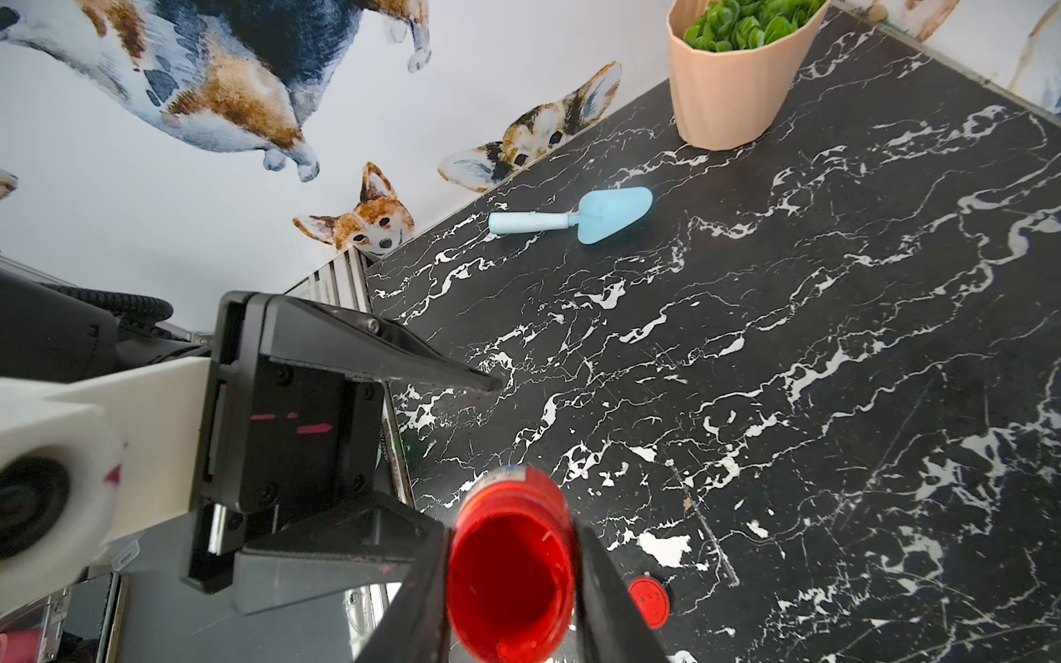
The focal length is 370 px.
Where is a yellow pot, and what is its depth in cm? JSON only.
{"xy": [727, 88], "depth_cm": 35.4}
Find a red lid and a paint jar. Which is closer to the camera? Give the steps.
Red lid: pixel (646, 590), depth ~ 30.7 cm
Paint jar: pixel (510, 581), depth ~ 8.8 cm
Comparison: 8.8 < 30.7
Closer: paint jar
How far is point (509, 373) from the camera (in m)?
0.426
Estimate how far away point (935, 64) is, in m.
0.389
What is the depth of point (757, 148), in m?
0.421
